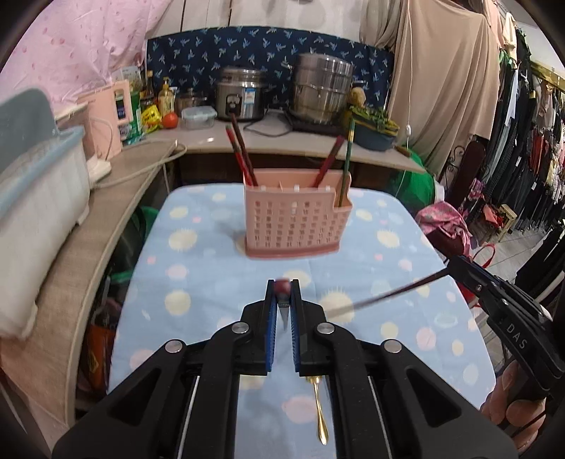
i need the depth for the spot at pixel (x=444, y=98)
A rough figure will do.
Approx. 91 cm.
Locate a pink perforated utensil holder and estimate the distance from the camera (cm).
(x=293, y=226), 36 cm
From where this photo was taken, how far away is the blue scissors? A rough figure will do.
Blue scissors not found.
the depth at the blue spotted tablecloth at (x=198, y=282)? A rough figure will do.
Approx. 34 cm.
What's the length of the vector from the spot at pixel (x=375, y=155) to the spot at pixel (x=198, y=182)? A rough figure will do.
Approx. 76 cm.
